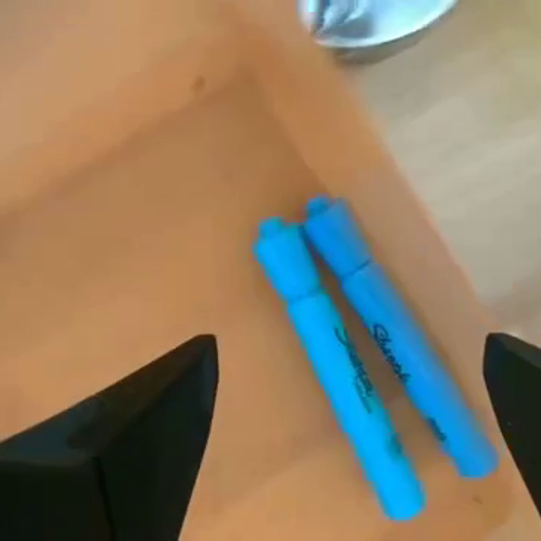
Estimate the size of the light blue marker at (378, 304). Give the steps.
Physical size ≈ 12.3 cm
Edges: (314, 199), (482, 475)
Apparent size = sqrt((482 - 314)^2 + (475 - 199)^2) = 323 px
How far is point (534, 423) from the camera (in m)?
0.088
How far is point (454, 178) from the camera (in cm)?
18.7
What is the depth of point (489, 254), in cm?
19.3
